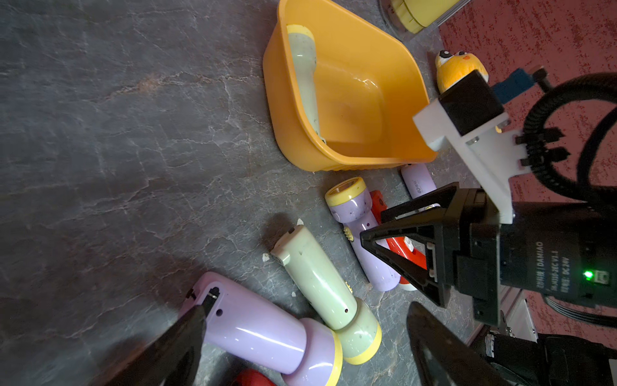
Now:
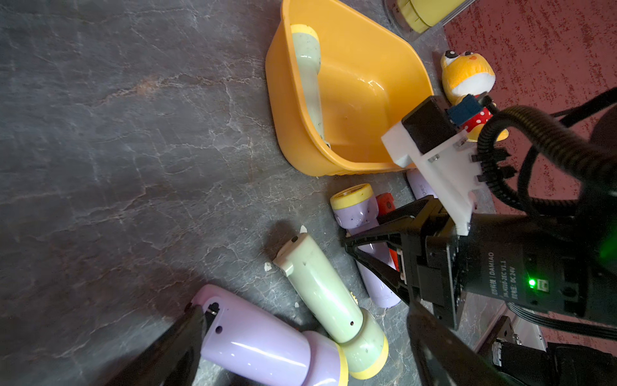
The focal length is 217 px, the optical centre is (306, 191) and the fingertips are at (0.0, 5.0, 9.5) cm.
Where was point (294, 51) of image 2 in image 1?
[290, 50]
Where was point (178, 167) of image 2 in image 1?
[179, 161]
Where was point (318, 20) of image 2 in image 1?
[314, 20]
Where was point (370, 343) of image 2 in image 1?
[363, 329]
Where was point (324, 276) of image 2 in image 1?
[320, 266]
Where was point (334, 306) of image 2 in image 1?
[329, 295]
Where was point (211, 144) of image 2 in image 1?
[211, 140]
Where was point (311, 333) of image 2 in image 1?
[308, 320]
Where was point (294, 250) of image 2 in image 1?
[290, 240]
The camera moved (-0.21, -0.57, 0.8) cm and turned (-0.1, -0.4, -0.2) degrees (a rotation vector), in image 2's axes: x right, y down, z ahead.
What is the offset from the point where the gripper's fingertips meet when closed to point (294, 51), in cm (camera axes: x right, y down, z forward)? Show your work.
In image 1: (290, 50)
Lens distortion: small
With the camera's turn undone = (290, 50) rotated by (0.1, 0.4, 0.2) degrees = (292, 49)
Disparity in x = 292 - 294 = -2 px, too small to triangulate
Depth ≈ 16.8 cm
Right of the camera ≈ -1.0 cm
Down from the camera ≈ -10.1 cm
From the fingertips = (right, down, depth) - fingertips = (-1.0, -10.1, 16.8) - (0.0, 5.0, 9.5) = (-1.0, -15.1, 7.3) cm
Between the fingers? no
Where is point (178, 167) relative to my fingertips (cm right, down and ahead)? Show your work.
In image 1: (179, 161)
Lens distortion: small
With the camera's turn undone = (179, 161) rotated by (0.1, 0.4, 0.2) degrees = (181, 160)
Disparity in y = 160 - 167 = -7 px, too small to triangulate
Depth ≈ 16.5 cm
Right of the camera = (x - centre x) * depth / focal length = (178 - 306) * 16.5 / 217 = -9.7 cm
Down from the camera = (y - centre y) * depth / focal length = (167 - 191) * 16.5 / 217 = -1.8 cm
From the fingertips = (right, down, depth) - fingertips = (-9.7, -1.8, 16.5) - (0.0, 5.0, 9.5) = (-9.7, -6.8, 7.0) cm
Between the fingers? no
